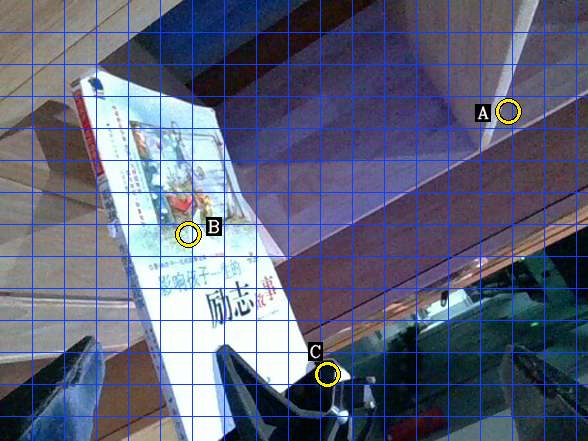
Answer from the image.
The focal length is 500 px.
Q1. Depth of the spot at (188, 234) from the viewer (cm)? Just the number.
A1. 29.1

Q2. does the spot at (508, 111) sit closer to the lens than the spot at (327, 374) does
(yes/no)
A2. No.

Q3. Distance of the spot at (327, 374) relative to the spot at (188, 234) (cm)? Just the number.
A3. 13.9

